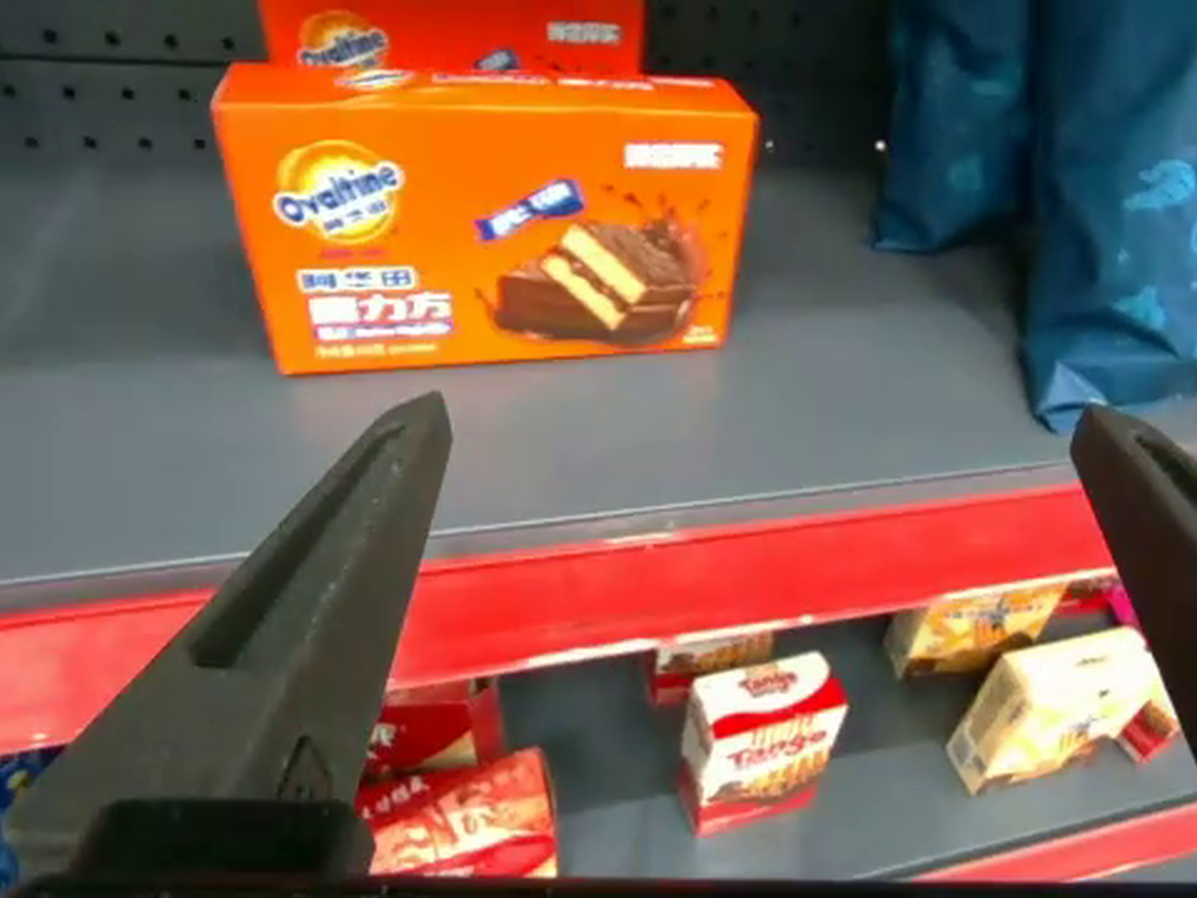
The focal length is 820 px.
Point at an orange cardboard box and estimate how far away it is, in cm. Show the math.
Location: (487, 213)
Edge pixels: (236, 217), (742, 233)
Span in pixels = sqrt((742 - 236)^2 + (233 - 217)^2) = 506 px
Actual span ≈ 17.7 cm
Distance from the camera = focal length * actual span / span in pixels = 820 * 17.7 / 506 = 28.7 cm
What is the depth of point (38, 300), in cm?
33.0
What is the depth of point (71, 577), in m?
0.233
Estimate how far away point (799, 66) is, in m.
0.495
